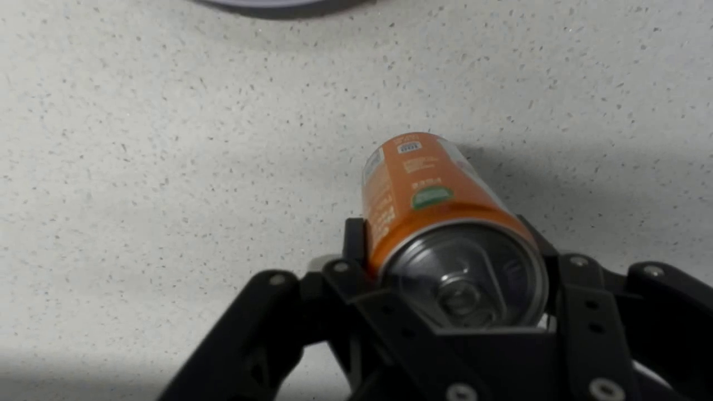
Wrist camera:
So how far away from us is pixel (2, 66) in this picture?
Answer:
~239 mm
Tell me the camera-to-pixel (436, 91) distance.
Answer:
~245 mm
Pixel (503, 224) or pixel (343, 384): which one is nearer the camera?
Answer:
pixel (503, 224)
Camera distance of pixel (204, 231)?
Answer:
~290 mm
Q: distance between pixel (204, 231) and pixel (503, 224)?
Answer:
~228 mm
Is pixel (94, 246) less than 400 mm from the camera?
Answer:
yes
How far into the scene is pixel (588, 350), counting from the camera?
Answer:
~79 mm
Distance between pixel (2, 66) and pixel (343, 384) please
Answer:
~335 mm
